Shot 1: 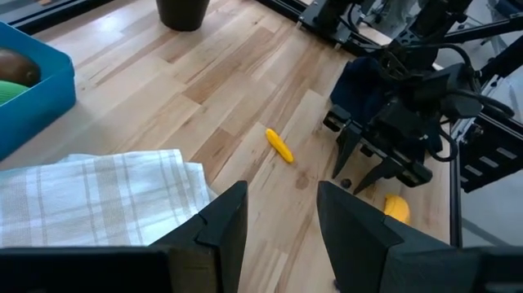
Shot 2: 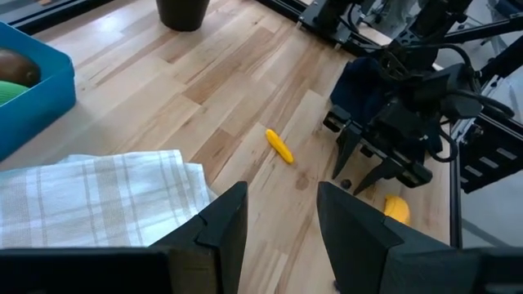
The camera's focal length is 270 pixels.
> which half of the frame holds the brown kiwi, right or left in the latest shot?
left
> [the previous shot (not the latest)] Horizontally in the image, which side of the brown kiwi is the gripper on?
right
